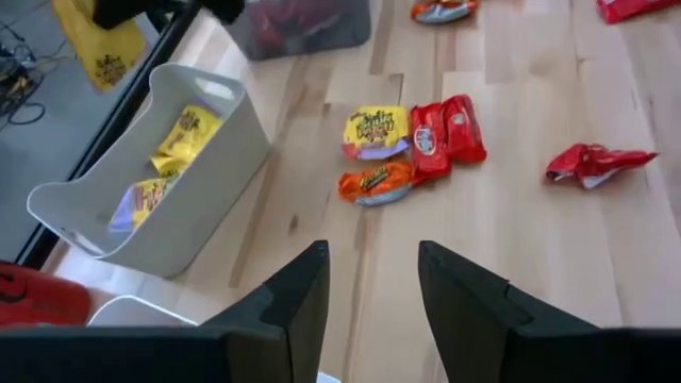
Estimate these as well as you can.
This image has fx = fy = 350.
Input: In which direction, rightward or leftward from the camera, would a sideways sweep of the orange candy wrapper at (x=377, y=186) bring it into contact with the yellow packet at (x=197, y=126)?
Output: leftward
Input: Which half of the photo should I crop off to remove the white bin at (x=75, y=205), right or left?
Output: left
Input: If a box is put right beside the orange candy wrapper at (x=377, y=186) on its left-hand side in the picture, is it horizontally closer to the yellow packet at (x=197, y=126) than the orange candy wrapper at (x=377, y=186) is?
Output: yes
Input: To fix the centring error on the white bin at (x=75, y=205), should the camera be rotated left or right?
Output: left
